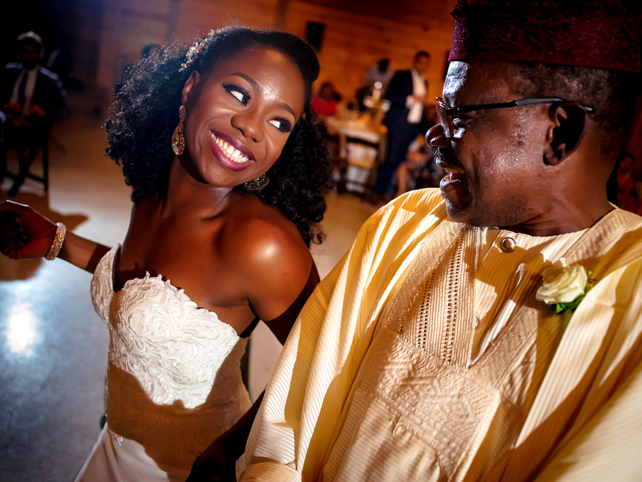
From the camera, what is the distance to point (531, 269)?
971 millimetres

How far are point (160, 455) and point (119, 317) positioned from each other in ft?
1.75

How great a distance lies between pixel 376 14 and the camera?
474 inches

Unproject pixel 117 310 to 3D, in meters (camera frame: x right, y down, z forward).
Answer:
(-0.71, 0.24, 1.55)

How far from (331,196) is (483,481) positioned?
307 inches

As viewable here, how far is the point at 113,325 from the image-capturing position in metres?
1.61

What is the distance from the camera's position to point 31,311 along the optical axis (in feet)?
11.3

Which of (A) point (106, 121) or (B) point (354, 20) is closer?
(A) point (106, 121)

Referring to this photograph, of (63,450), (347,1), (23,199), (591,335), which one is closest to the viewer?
(591,335)

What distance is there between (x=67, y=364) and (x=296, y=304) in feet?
7.60

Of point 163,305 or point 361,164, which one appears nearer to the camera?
point 163,305

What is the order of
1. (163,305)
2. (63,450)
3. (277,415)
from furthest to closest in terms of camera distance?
(63,450) → (163,305) → (277,415)

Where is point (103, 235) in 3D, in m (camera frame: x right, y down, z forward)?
(-2.43, -0.06, 4.97)

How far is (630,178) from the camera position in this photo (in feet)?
18.5

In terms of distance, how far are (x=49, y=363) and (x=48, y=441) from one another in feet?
2.30

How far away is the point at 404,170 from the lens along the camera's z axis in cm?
792

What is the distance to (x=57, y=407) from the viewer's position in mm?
2636

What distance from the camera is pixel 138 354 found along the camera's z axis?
1.53 metres

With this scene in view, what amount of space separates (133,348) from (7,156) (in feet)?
24.8

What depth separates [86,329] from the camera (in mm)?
3380

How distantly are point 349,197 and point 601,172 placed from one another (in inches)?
305

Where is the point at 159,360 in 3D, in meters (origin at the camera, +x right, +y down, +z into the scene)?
(-0.55, 0.41, 1.53)

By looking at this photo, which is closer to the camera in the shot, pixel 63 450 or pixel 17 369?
pixel 63 450
